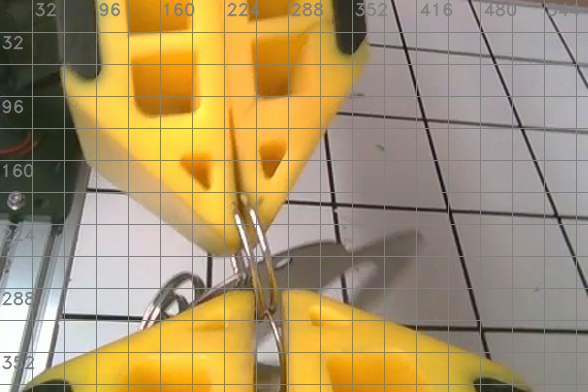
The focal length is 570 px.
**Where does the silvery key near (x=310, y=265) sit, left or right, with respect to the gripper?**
right

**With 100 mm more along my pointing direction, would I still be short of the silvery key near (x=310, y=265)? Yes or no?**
yes

